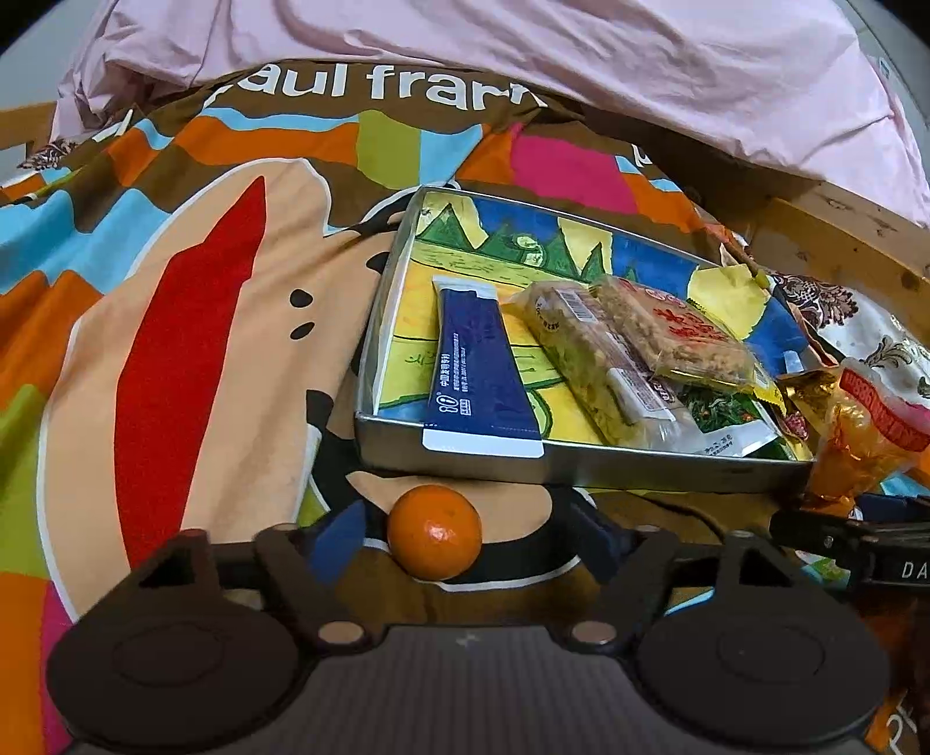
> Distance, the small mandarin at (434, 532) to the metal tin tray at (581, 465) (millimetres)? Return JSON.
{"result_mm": 71}
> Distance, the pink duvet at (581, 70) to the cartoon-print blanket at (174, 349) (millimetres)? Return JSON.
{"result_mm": 545}
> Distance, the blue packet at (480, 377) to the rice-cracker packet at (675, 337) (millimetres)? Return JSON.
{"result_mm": 104}
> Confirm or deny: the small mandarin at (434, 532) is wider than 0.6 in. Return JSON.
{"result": true}
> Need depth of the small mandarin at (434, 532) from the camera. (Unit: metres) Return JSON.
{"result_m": 0.132}
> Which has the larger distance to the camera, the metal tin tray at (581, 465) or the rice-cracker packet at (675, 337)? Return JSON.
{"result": "rice-cracker packet"}
